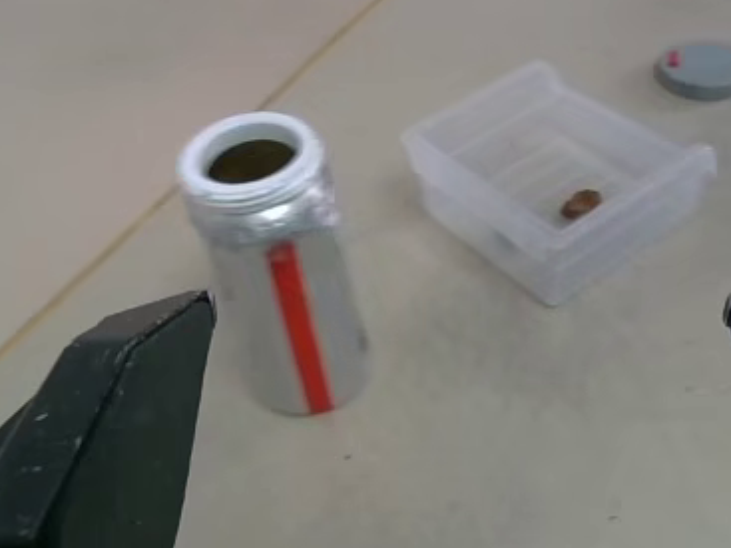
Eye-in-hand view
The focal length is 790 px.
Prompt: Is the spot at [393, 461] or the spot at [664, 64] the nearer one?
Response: the spot at [393, 461]

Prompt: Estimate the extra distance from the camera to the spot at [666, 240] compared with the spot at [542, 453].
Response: approximately 6 cm

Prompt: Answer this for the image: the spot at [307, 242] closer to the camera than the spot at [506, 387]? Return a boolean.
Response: true

